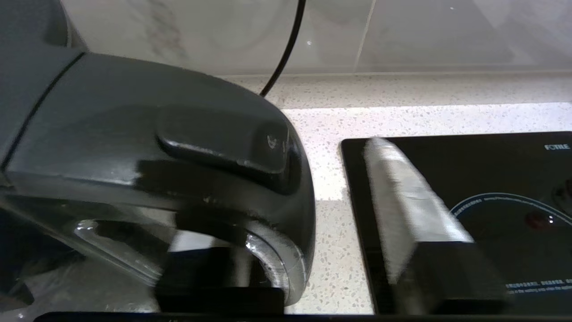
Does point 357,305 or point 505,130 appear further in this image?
point 505,130

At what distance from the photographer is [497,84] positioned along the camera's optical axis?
385mm

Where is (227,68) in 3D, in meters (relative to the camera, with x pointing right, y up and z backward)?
(-0.070, 0.112, -0.340)

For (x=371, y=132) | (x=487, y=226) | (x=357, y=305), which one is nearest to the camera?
(x=357, y=305)

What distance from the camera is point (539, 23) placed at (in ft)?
1.054

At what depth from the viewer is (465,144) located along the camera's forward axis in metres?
0.356

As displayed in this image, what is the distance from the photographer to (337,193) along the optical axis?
1.030 feet

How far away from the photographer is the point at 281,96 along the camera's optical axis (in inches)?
14.42

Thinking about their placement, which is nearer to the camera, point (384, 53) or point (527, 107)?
point (384, 53)

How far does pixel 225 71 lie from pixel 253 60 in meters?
0.036

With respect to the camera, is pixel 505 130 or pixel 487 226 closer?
pixel 487 226

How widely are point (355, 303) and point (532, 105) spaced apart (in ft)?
1.249

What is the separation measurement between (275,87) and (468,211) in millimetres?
259

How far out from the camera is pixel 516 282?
26.9 cm

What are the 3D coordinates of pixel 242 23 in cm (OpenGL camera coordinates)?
(-4.5, 14.3, -29.3)

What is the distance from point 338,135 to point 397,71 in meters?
0.111

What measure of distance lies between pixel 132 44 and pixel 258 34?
13.4cm

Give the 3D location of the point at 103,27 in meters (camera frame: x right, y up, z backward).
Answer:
(-0.181, 0.135, -0.284)

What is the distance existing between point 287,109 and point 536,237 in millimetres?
306

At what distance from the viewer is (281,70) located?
0.337 metres

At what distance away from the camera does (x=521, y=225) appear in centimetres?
30.2

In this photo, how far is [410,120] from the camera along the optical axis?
1.231ft

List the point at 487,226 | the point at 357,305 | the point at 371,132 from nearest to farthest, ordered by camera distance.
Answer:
the point at 357,305, the point at 487,226, the point at 371,132
